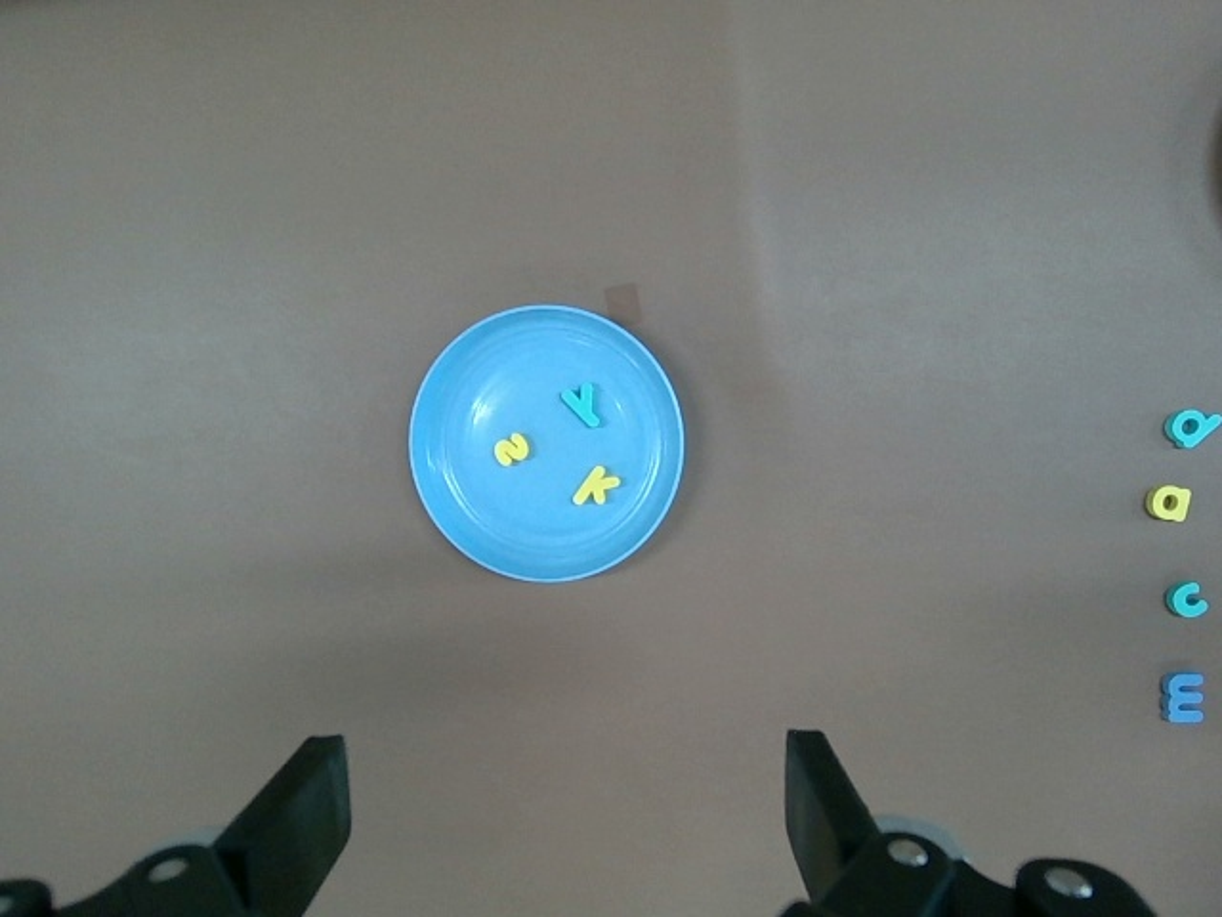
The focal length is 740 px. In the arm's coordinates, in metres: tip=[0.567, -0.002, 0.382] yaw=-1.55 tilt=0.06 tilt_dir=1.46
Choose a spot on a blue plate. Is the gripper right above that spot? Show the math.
Blue plate: at (520, 514)
Going straight down, the gripper lands at: (637, 510)
Offset right in the image ≈ -0.087 m
Offset up in the image ≈ -0.002 m
Image right, in the arm's axes = (cos(yaw), sin(yaw)) = (cos(-1.55), sin(-1.55)) = (0.021, -1.000)
Image up, in the arm's axes = (-sin(yaw), cos(yaw)) = (1.000, 0.021)
Move = offset right * image right + offset up * image up = -0.087 * (0.021, -1.000) + (-0.002) * (1.000, 0.021) = (-0.004, 0.087) m
Target = tip + move = (0.567, -0.002) + (-0.004, 0.087) = (0.563, 0.085) m
Length of the move = sqrt((-0.004)^2 + 0.087^2) = 0.087 m
Lined up (within 0.02 m)? 0.087 >= 0.02, so no
